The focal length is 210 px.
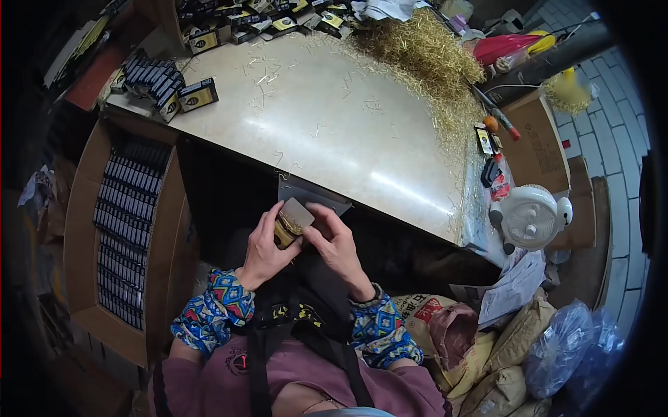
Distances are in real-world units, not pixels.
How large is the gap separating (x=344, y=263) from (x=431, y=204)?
26.6 centimetres

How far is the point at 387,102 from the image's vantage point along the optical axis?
1.508 ft

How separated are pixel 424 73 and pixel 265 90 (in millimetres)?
449

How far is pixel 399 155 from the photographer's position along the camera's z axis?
44.8 centimetres

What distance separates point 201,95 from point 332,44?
0.351 metres

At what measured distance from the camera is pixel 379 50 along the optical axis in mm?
461

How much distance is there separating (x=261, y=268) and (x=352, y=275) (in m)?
0.150

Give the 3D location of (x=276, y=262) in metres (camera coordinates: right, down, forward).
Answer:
(-0.087, 0.095, 0.339)

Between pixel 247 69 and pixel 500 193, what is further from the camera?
pixel 500 193

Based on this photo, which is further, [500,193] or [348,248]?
[500,193]

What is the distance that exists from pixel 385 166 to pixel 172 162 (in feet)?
1.494

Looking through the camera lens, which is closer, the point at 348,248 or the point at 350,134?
the point at 348,248

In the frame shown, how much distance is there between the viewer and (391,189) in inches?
17.04

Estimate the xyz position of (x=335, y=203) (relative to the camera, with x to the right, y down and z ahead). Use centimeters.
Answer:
(1.2, -0.1, 41.7)

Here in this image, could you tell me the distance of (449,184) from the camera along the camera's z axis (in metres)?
0.487

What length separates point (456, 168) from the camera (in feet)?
1.640

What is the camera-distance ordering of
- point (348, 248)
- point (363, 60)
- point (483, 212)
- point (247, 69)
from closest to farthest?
point (348, 248) < point (247, 69) < point (363, 60) < point (483, 212)

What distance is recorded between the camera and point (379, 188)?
0.423m

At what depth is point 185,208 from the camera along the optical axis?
48.2cm

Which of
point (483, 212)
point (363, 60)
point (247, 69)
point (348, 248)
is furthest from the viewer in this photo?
point (483, 212)

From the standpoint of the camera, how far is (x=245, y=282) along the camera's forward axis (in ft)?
1.086

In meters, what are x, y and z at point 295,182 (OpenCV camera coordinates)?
(-0.062, -0.040, 0.391)

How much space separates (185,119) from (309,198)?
0.300 meters
